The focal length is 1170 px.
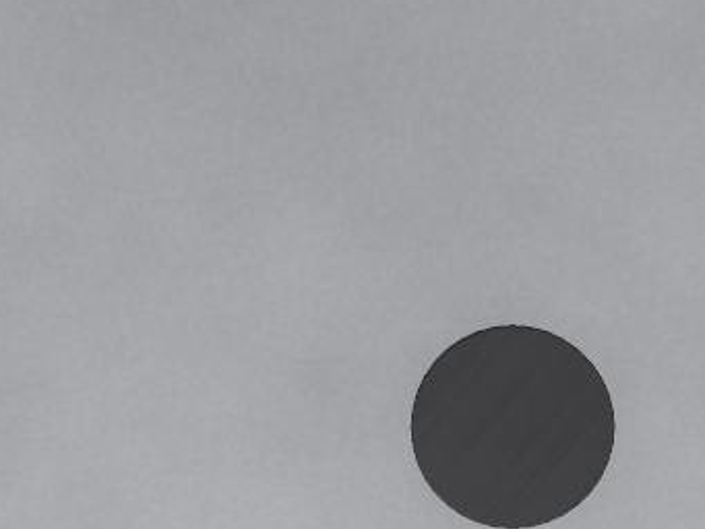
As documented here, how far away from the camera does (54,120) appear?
14.1cm

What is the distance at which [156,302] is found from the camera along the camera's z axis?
14.2cm

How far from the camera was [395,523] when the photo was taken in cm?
14.1

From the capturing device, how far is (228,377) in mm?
141
